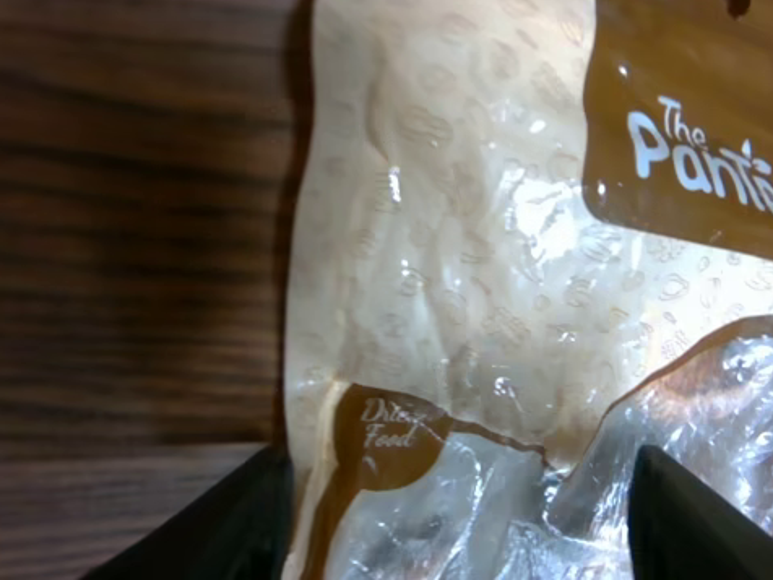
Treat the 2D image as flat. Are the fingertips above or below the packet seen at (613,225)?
Below.
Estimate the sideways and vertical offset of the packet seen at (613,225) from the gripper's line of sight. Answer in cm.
Right: 2.7 cm, up: 4.3 cm.
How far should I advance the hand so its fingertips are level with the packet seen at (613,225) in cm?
1.3 cm.
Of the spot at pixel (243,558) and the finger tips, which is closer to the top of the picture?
The finger tips.
